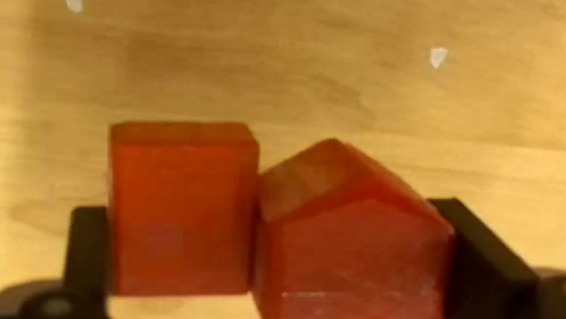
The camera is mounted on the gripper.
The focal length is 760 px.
[INFO] the square-set red block at 182,211 camera depth: 0.146 meters
[INFO] the surface at 307,201 camera depth: 0.142 meters
[INFO] the corner-turned red block at 349,274 camera depth: 0.145 meters
[INFO] the surface at 506,197 camera depth: 0.248 meters
[INFO] the surface at 360,213 camera depth: 0.142 meters
[INFO] the surface at 518,79 camera depth: 0.235 meters
[INFO] the surface at 541,171 range from camera: 0.247 meters
